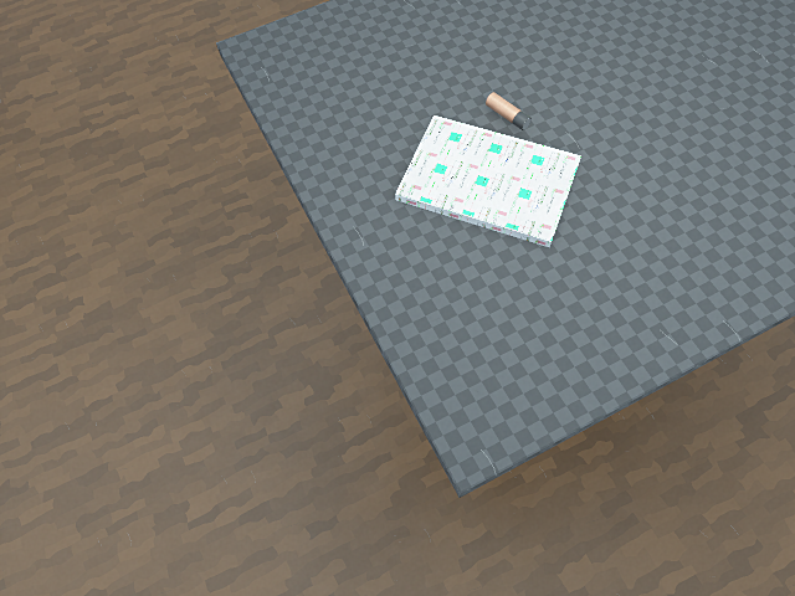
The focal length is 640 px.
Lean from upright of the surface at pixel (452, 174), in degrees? 90°
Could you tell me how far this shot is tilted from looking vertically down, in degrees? 27°
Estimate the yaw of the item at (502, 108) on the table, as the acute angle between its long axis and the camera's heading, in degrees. 40°
